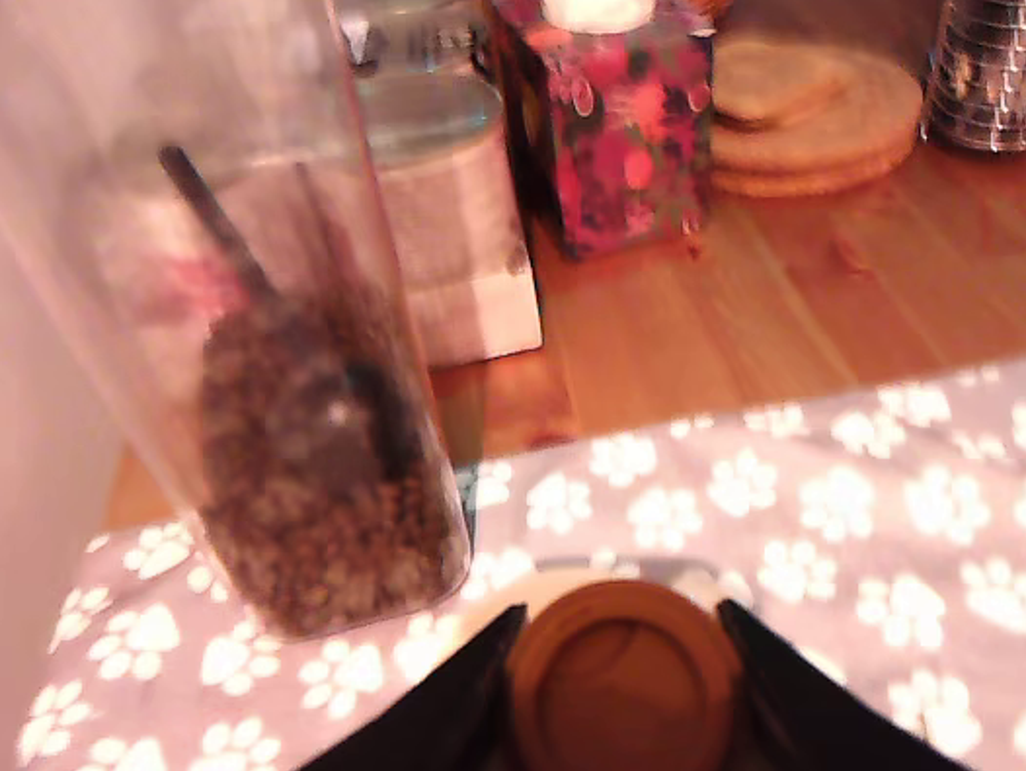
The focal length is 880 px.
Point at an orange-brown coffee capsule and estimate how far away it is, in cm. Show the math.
Position in the image: (623, 701)
Edge pixels: (510, 708), (738, 708)
Apparent size = 738 − 510 = 228 px
Actual size ≈ 2.7 cm
Distance = focal length × actual size / apparent size = 880 × 2.7 / 228 = 10.4 cm
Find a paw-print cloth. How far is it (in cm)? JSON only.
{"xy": [929, 545], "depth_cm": 35.6}
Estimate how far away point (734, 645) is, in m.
0.111
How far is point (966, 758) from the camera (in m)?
0.294
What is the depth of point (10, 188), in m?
0.212
